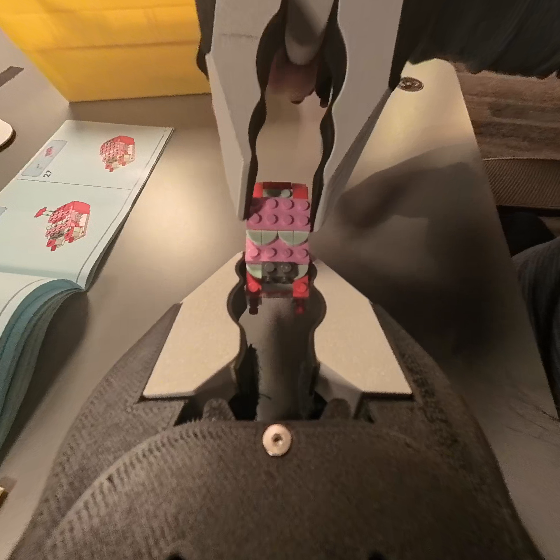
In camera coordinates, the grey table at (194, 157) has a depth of 0.24m.
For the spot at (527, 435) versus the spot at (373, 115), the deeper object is the spot at (527, 435).
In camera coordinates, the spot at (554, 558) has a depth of 0.11m.
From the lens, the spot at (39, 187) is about 0.22m away.
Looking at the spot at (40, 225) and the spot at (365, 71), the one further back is the spot at (40, 225).
